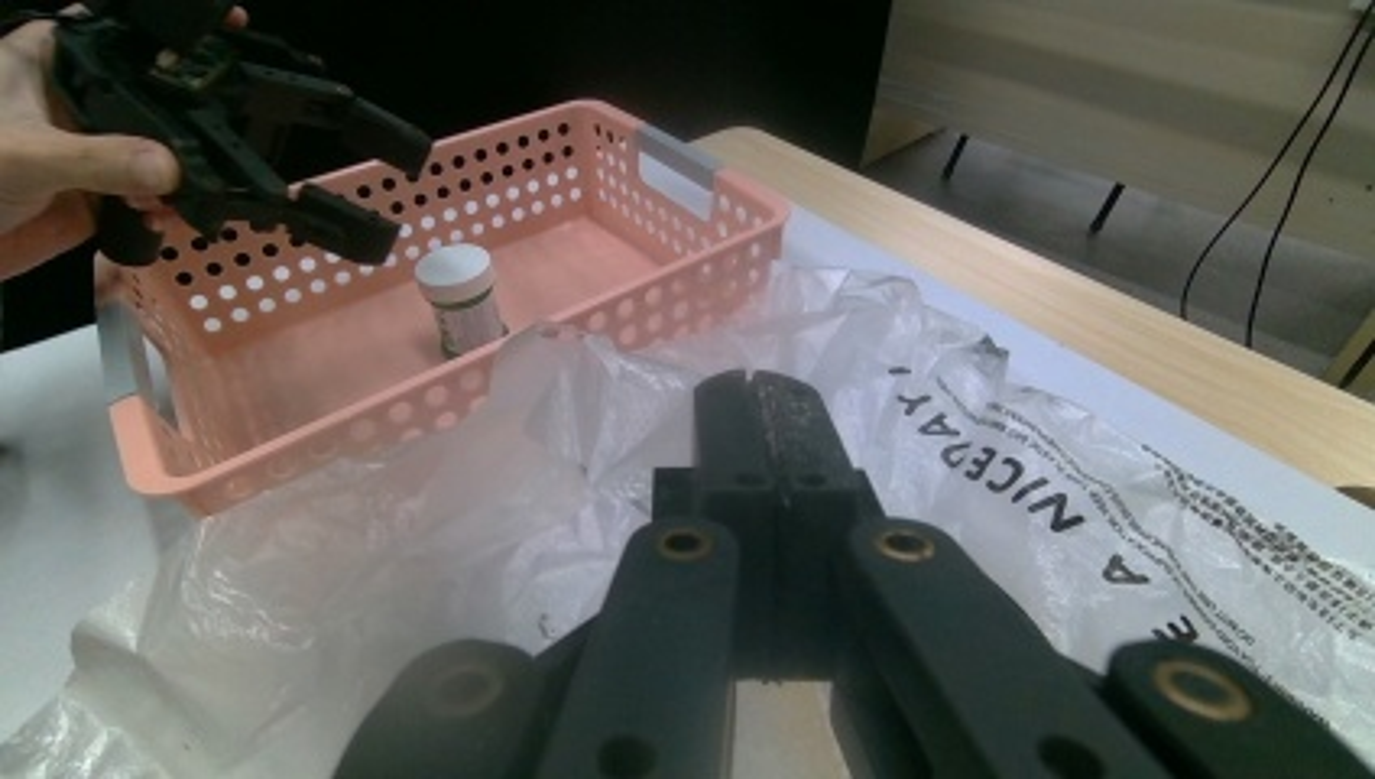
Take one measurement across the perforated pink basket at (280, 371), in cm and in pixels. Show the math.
Actual size ≈ 29.8 cm
Edges: (110, 401), (735, 175)
Apparent size = √((735 − 110)² + (401 − 175)²) = 665 px
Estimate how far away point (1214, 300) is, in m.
1.441
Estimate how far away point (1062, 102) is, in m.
1.378
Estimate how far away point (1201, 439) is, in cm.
33.2
